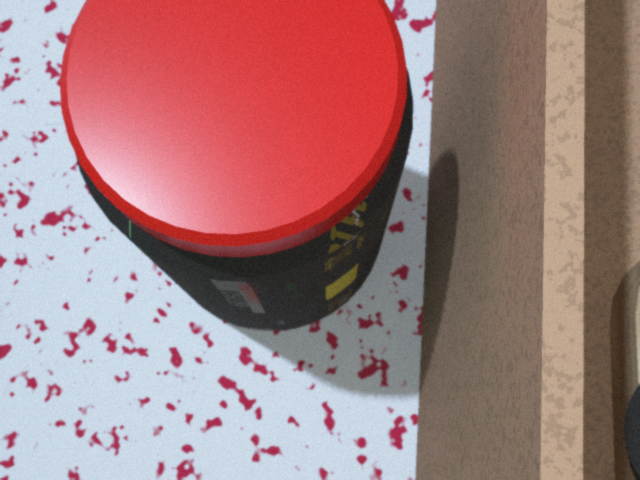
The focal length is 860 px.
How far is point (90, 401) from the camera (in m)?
0.29
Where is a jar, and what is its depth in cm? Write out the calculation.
Pixel: (243, 143)
Endpoints: (78, 165), (404, 165)
Apparent span = 404 - 78 = 326 px
Actual span ≈ 6.8 cm
Distance = focal length * actual span / apparent span = 860 * 6.8 / 326 = 17.9 cm
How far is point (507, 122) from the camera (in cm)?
16.0
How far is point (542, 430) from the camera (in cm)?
12.0
